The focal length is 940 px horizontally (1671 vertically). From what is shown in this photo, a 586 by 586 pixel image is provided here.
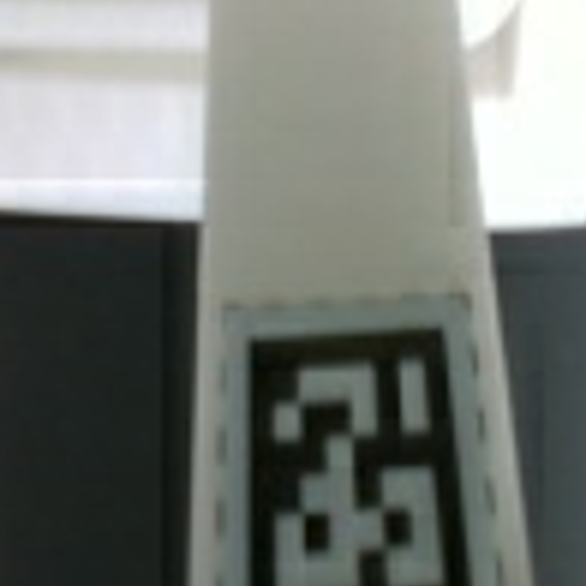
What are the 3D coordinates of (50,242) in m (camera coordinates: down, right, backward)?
(-0.007, -0.062, -0.244)

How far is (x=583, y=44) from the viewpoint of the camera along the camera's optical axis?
18.1 cm

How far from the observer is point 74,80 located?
18.8 centimetres

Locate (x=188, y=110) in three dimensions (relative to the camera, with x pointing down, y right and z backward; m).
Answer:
(-0.020, -0.021, -0.189)

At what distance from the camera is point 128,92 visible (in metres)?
0.188

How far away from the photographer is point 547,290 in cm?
24.5

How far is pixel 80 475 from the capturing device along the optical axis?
28.0cm

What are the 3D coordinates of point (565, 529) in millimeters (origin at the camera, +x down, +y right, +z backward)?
(40, 83, -284)

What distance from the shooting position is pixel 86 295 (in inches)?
9.90

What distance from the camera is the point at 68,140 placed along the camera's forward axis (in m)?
0.192

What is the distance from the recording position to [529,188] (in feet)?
0.638

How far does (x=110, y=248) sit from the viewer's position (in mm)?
244

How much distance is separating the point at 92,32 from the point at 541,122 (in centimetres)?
8.9

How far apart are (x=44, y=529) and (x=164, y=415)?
0.051 m
